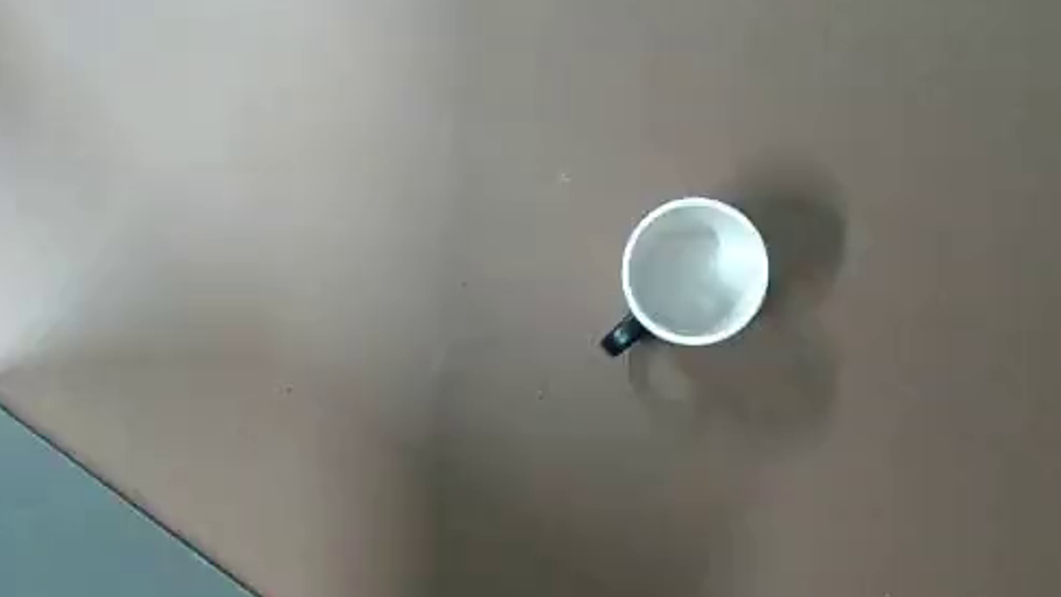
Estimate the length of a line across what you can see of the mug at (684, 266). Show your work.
True span ≈ 10.0 cm
Edges: (684, 198), (684, 344)
Span in pixels = 344 − 198 = 146 px
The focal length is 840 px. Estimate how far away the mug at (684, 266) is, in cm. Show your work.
Depth = focal length × true span / span in pixels = 840 × 10.0 / 146 = 57.5 cm
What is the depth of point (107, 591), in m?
0.545
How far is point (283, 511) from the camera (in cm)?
63.3
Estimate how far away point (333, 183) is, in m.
0.624
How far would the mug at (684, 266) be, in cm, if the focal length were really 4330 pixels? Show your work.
Depth = focal length × true span / span in pixels = 4330 × 10.0 / 146 = 296.6 cm
